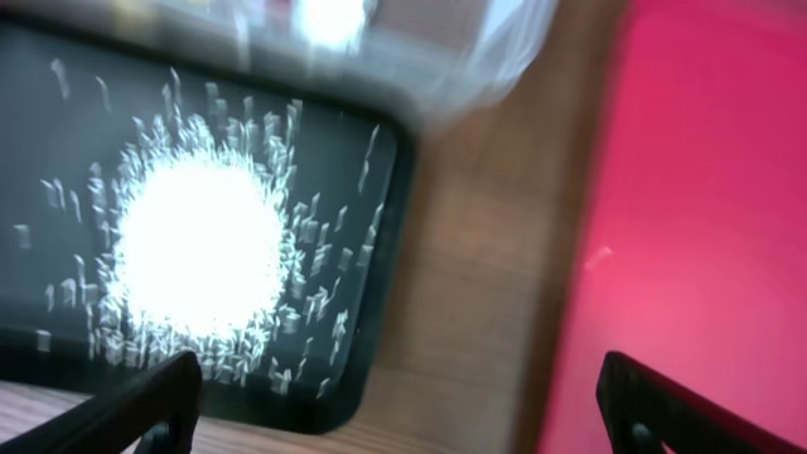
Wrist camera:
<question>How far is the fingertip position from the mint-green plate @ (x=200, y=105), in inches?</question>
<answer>mint-green plate not visible</answer>
<question>Align with the black tub @ (x=386, y=254): left or right?</question>
<answer>left</answer>
